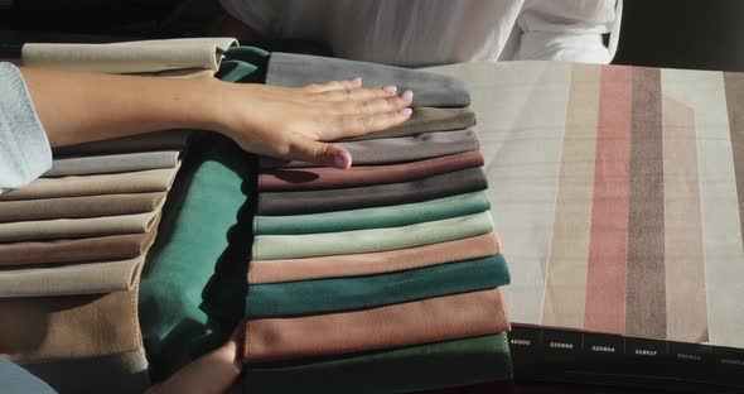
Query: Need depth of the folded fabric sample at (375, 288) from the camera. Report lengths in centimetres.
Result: 115.6 cm, roughly.
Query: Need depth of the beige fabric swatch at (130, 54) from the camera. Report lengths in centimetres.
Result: 133.5 cm, roughly.
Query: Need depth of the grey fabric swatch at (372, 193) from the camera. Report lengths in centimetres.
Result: 125.4 cm, roughly.
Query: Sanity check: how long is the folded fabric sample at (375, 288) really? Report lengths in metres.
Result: Roughly 0.242 m at its longest.
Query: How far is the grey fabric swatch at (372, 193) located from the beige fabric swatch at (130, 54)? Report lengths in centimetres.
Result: They're about 30.5 cm apart.
